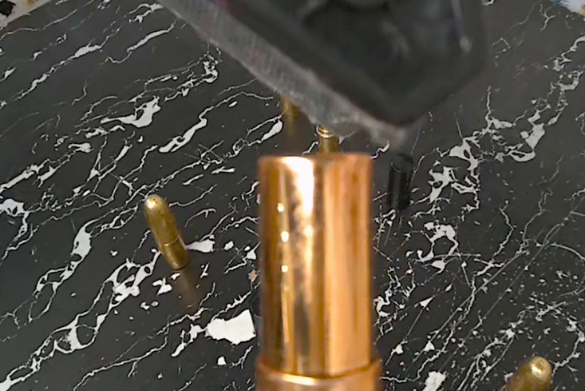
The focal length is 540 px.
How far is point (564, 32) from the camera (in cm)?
56.2
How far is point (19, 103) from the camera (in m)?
0.532
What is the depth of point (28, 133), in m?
0.508
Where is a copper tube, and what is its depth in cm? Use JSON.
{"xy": [337, 360], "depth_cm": 6.4}
